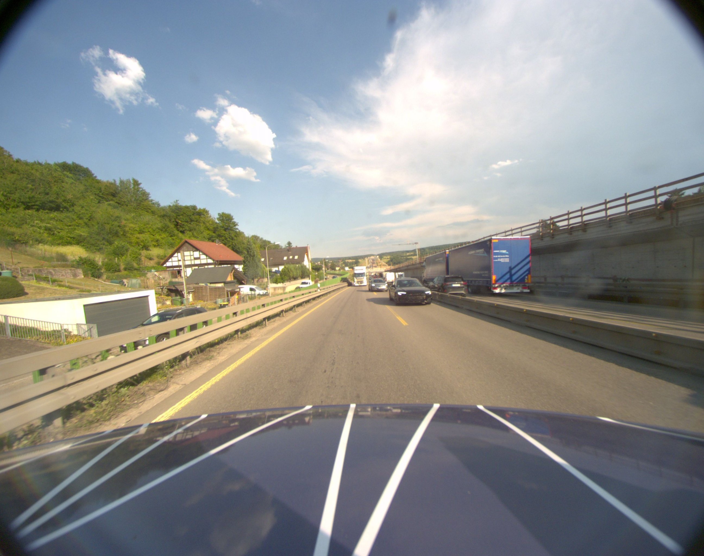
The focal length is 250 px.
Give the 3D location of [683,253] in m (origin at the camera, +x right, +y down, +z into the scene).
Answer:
(16.69, -1.36, 12.51)

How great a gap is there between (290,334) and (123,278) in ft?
125

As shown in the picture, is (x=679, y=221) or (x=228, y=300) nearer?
(x=679, y=221)

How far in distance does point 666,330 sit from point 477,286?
11728 mm

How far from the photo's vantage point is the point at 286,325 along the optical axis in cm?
899

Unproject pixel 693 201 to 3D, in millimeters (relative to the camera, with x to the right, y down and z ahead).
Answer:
(15480, -3621, 11260)

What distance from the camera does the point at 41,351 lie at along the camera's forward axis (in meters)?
11.7

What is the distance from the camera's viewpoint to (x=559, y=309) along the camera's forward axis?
36.4ft

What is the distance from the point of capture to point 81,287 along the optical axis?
24872 millimetres

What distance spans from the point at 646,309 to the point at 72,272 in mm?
47872

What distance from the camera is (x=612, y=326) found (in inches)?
287

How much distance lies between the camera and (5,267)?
24.4 m

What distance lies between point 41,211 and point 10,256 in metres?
20.0

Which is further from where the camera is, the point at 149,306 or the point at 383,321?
the point at 149,306

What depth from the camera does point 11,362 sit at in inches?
414

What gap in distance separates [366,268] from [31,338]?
148 ft

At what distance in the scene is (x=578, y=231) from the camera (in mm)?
17188

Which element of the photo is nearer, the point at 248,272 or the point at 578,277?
the point at 578,277

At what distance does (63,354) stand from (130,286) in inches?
840

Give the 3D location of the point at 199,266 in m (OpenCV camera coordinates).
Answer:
(-26.59, -2.42, 42.64)

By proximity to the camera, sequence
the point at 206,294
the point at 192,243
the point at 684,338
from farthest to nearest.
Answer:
1. the point at 192,243
2. the point at 206,294
3. the point at 684,338

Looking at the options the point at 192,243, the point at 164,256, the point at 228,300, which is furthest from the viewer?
the point at 164,256

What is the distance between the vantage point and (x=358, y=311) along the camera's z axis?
11.9 meters
